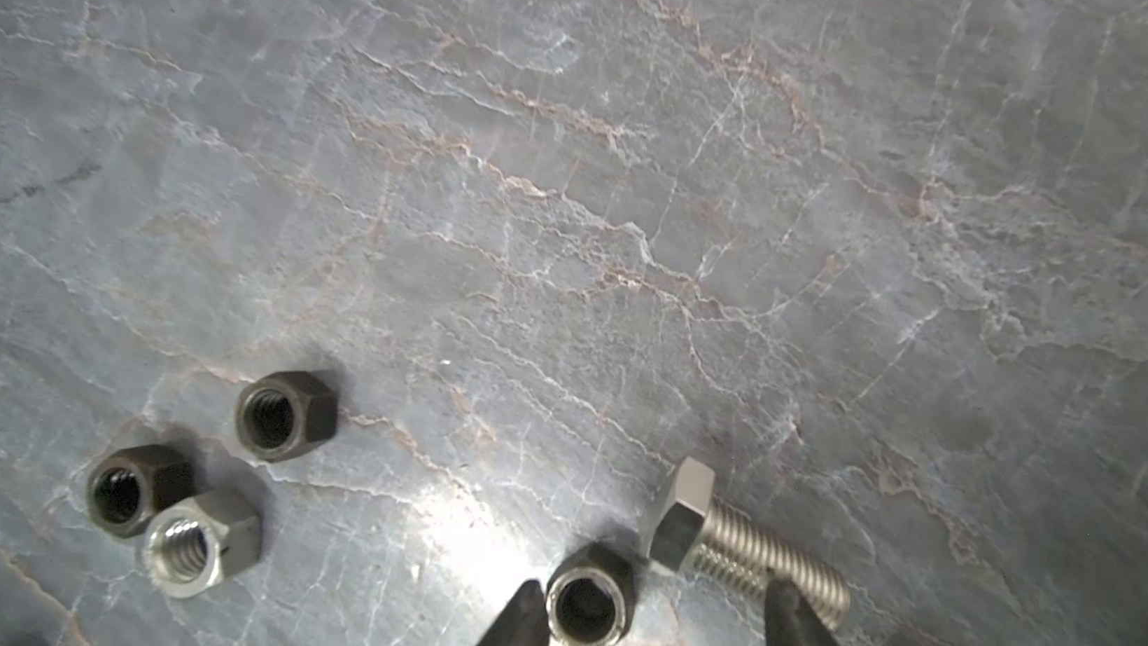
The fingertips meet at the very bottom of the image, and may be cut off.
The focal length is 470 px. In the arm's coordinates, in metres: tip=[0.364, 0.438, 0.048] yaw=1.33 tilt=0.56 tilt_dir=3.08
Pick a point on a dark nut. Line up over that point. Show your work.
Dark nut: pixel (589, 607)
Going straight down, the gripper lands at: (659, 567)
Error right in the image: about -0.018 m
Error up in the image: about -0.013 m
Image right, in the arm's axes = (cos(yaw), sin(yaw)) = (cos(1.33), sin(1.33)) = (0.238, 0.971)
Image up, in the arm's axes = (-sin(yaw), cos(yaw)) = (-0.971, 0.238)
Move = error right * image right + error up * image up = -0.018 * (0.238, 0.971) + (-0.013) * (-0.971, 0.238) = (0.008, -0.021) m
New position = tip + move = (0.364, 0.438) + (0.008, -0.021) = (0.372, 0.417) m
Length of the move = sqrt(0.008^2 + (-0.021)^2) = 0.022 m
Already lined up (within 0.02 m)? 0.022 >= 0.02, so no
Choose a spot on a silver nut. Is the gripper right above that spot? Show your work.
Silver nut: pixel (197, 545)
Going straight down, the gripper lands at: (659, 567)
Error right in the image: about -0.135 m
Error up in the image: about -0.002 m
Image right, in the arm's axes = (cos(yaw), sin(yaw)) = (cos(1.33), sin(1.33)) = (0.238, 0.971)
Image up, in the arm's axes = (-sin(yaw), cos(yaw)) = (-0.971, 0.238)
Move = error right * image right + error up * image up = -0.135 * (0.238, 0.971) + (-0.002) * (-0.971, 0.238) = (-0.030, -0.132) m
New position = tip + move = (0.364, 0.438) + (-0.030, -0.132) = (0.334, 0.306) m
Length of the move = sqrt((-0.030)^2 + (-0.132)^2) = 0.135 m
Lined up (within 0.02 m)? 0.135 >= 0.02, so no
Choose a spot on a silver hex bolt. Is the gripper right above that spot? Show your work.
Silver hex bolt: pixel (751, 553)
Going straight down, the gripper lands at: (659, 567)
Error right in the image: about 0.023 m
Error up in the image: about 0.004 m
Image right, in the arm's axes = (cos(yaw), sin(yaw)) = (cos(1.33), sin(1.33)) = (0.238, 0.971)
Image up, in the arm's axes = (-sin(yaw), cos(yaw)) = (-0.971, 0.238)
Move = error right * image right + error up * image up = 0.023 * (0.238, 0.971) + 0.004 * (-0.971, 0.238) = (0.002, 0.023) m
New position = tip + move = (0.364, 0.438) + (0.002, 0.023) = (0.366, 0.461) m
Length of the move = sqrt(0.002^2 + 0.023^2) = 0.023 m
Lined up (within 0.02 m)? 0.023 >= 0.02, so no
